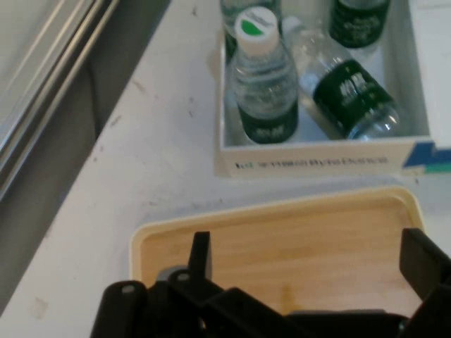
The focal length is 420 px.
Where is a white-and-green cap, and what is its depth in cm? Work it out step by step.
Pixel: (256, 24)
Edges: (236, 34), (277, 28)
Apparent size = sqrt((277 - 236)**2 + (34 - 28)**2) = 41 px
True size ~ 3.1 cm
Distance from the camera = focal length * true size / apparent size = 420 * 3.1 / 41 = 31.8 cm
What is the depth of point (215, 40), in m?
0.556
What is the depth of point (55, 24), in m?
0.632
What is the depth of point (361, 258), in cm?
42.5
